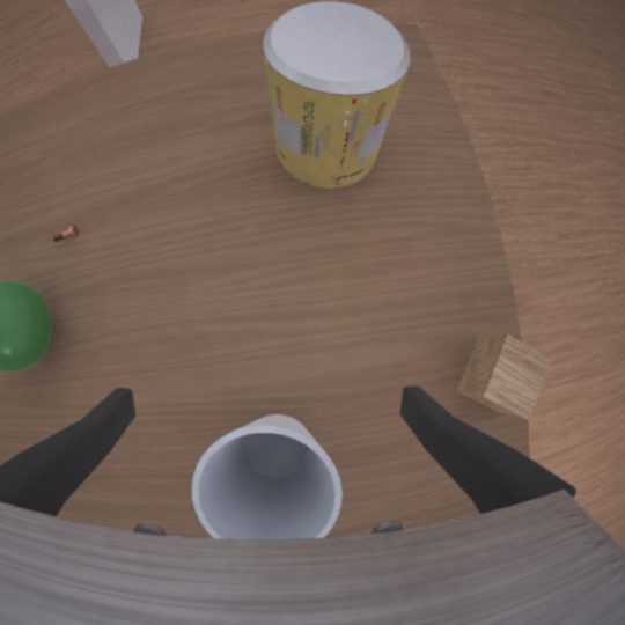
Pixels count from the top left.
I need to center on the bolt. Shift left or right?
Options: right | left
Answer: left
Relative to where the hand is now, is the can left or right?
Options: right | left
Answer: right
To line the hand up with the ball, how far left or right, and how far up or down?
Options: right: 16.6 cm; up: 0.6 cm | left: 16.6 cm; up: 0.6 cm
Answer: left: 16.6 cm; up: 0.6 cm
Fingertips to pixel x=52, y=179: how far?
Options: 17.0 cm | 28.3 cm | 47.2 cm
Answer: 28.3 cm
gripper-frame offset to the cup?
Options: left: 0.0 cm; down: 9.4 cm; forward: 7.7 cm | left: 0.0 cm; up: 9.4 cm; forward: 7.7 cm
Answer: left: 0.0 cm; down: 9.4 cm; forward: 7.7 cm
